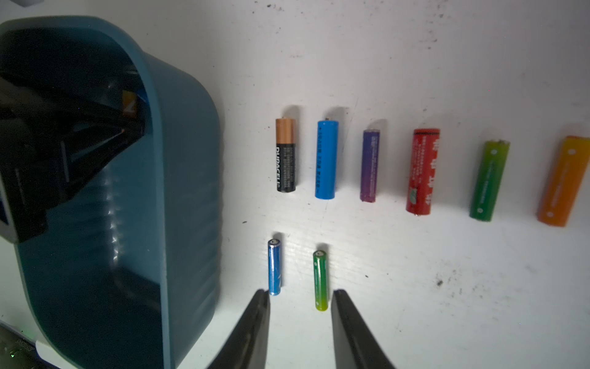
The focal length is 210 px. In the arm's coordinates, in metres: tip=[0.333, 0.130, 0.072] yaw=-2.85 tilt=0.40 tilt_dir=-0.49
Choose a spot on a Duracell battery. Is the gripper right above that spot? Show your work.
Duracell battery: at (285, 123)
Where the gripper would land: (321, 239)
Gap right in the picture ≈ -0.024 m
Gap up in the picture ≈ 0.078 m
Picture right, in the arm's axes = (cos(yaw), sin(yaw)) = (cos(-2.85), sin(-2.85)) = (-0.958, -0.287)
Picture up, in the arm's axes = (-sin(yaw), cos(yaw)) = (0.287, -0.958)
Move = gap right × picture right + gap up × picture up = -0.024 × (-0.958, -0.287) + 0.078 × (0.287, -0.958) = (0.045, -0.068) m
New position = tip + move = (0.333, 0.130) + (0.045, -0.068) = (0.378, 0.062) m
Length of the move = √(0.045² + (-0.068)²) = 0.082 m
Lined up (within 0.02 m)? 0.082 ≥ 0.02, so no
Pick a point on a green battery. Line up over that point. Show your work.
Green battery: at (492, 164)
Where the gripper would land: (321, 239)
Gap right in the picture ≈ 0.094 m
Gap up in the picture ≈ 0.056 m
Picture right, in the arm's axes = (cos(yaw), sin(yaw)) = (cos(-2.85), sin(-2.85)) = (-0.958, -0.287)
Picture up, in the arm's axes = (-sin(yaw), cos(yaw)) = (0.287, -0.958)
Move = gap right × picture right + gap up × picture up = 0.094 × (-0.958, -0.287) + 0.056 × (0.287, -0.958) = (-0.074, -0.081) m
New position = tip + move = (0.333, 0.130) + (-0.074, -0.081) = (0.259, 0.049) m
Length of the move = √((-0.074)² + (-0.081)²) = 0.110 m
Already lined up (within 0.02 m)? 0.110 ≥ 0.02, so no
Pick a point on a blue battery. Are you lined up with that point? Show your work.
Blue battery: at (326, 126)
Where the gripper would land: (321, 239)
Gap right in the picture ≈ 0.004 m
Gap up in the picture ≈ 0.076 m
Picture right, in the arm's axes = (cos(yaw), sin(yaw)) = (cos(-2.85), sin(-2.85)) = (-0.958, -0.287)
Picture up, in the arm's axes = (-sin(yaw), cos(yaw)) = (0.287, -0.958)
Move = gap right × picture right + gap up × picture up = 0.004 × (-0.958, -0.287) + 0.076 × (0.287, -0.958) = (0.018, -0.074) m
New position = tip + move = (0.333, 0.130) + (0.018, -0.074) = (0.351, 0.056) m
Length of the move = √(0.018² + (-0.074)²) = 0.076 m
Lined up (within 0.02 m)? 0.076 ≥ 0.02, so no
